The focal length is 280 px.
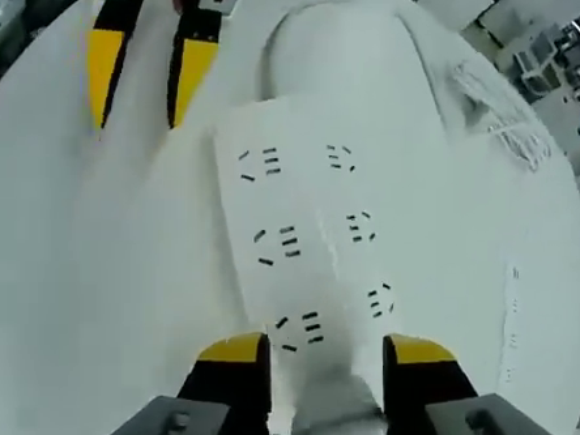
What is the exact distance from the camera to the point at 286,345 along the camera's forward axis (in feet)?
0.473

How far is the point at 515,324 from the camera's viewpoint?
22.5cm

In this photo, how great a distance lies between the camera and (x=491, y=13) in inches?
88.30

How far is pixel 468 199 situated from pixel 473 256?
6.2 cm

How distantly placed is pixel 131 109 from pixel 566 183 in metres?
0.872

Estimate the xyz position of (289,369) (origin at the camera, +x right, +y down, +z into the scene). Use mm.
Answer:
(-3, 86, 142)

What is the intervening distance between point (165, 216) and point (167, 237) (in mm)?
13

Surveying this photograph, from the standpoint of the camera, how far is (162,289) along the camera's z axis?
0.141 metres

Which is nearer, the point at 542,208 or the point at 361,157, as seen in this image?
the point at 361,157

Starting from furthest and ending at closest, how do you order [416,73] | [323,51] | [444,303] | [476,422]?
[416,73]
[323,51]
[444,303]
[476,422]

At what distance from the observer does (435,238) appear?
21.2 centimetres

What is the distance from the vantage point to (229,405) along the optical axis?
0.214 ft

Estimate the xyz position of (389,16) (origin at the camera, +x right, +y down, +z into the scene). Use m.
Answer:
(0.134, -0.297, 0.306)

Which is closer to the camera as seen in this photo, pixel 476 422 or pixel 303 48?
pixel 476 422

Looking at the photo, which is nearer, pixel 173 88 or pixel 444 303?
pixel 173 88

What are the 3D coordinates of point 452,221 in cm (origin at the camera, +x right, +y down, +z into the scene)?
(15.0, 0.4, 22.5)

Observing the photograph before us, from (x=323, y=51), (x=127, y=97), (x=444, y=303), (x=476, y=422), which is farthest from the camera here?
(x=323, y=51)

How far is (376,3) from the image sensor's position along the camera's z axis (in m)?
0.308

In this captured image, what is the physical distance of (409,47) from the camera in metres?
0.292

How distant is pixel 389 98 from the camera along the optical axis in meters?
0.242

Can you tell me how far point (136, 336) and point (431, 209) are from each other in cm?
24.2

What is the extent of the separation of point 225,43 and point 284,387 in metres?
0.258

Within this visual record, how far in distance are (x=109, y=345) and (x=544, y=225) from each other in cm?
56.0
